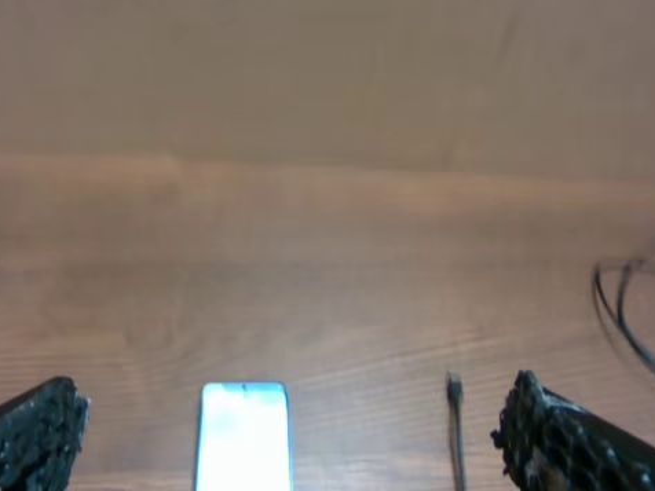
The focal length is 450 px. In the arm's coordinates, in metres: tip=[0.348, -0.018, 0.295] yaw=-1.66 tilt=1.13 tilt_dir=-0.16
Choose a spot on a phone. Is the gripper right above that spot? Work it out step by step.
Phone: pixel (244, 439)
Going straight down, the gripper lands: below the picture
Error right in the picture ≈ -0.001 m
Error up in the picture ≈ 0.067 m
Picture right, in the arm's axes = (cos(yaw), sin(yaw)) = (cos(-1.66), sin(-1.66)) = (-0.089, -0.996)
Picture up, in the arm's axes = (-sin(yaw), cos(yaw)) = (0.996, -0.089)
Move = error right · picture right + error up · picture up = -0.001 · (-0.089, -0.996) + 0.067 · (0.996, -0.089) = (0.067, -0.005) m
Target = tip + move = (0.348, -0.018) + (0.067, -0.005) = (0.415, -0.023) m
Distance to move = √(0.067² + (-0.005)²) = 0.067 m
Lined up (within 0.02 m)? 0.067 ≥ 0.02, so no
